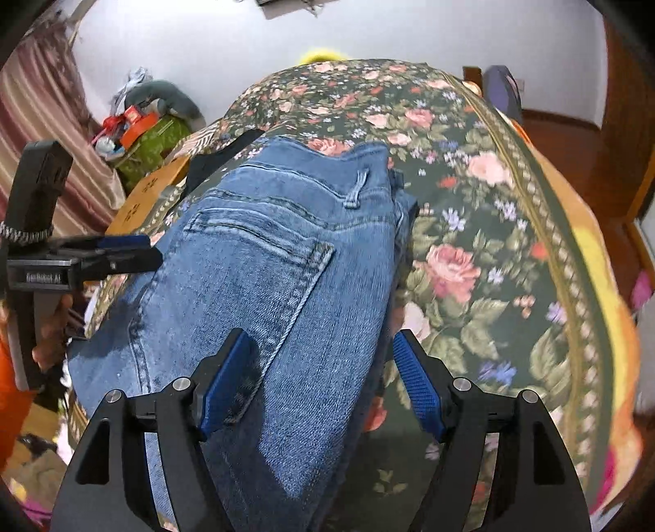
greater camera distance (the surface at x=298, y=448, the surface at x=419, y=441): The surface at x=419, y=441.
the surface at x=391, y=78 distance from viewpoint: 42.2 centimeters.
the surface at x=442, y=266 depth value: 19.3 centimeters.
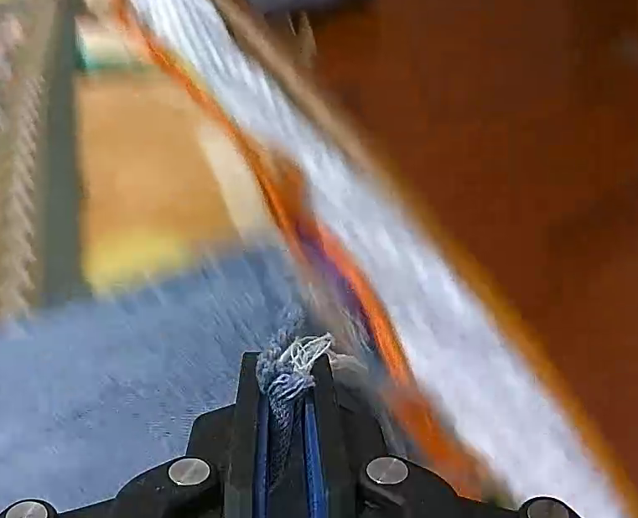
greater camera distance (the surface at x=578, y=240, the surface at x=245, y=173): The surface at x=578, y=240.
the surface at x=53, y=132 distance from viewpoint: 30.5 centimeters.
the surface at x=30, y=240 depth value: 25.2 centimeters.
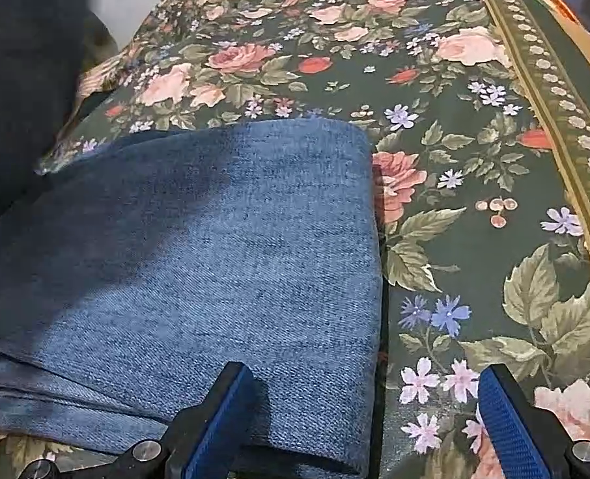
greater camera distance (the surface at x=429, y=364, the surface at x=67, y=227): The surface at x=67, y=227.
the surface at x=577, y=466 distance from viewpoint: 5.4 centimeters.
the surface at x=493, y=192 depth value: 16.8 centimeters.
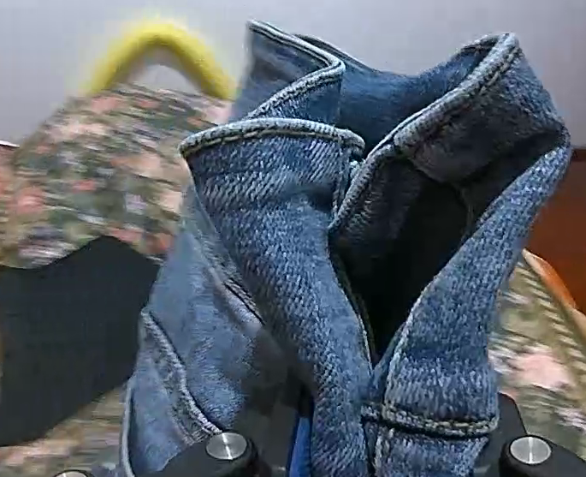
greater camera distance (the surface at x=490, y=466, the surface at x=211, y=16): The surface at x=211, y=16.
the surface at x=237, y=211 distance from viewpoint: 9.1 centimeters.
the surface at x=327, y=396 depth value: 8.7 centimeters.
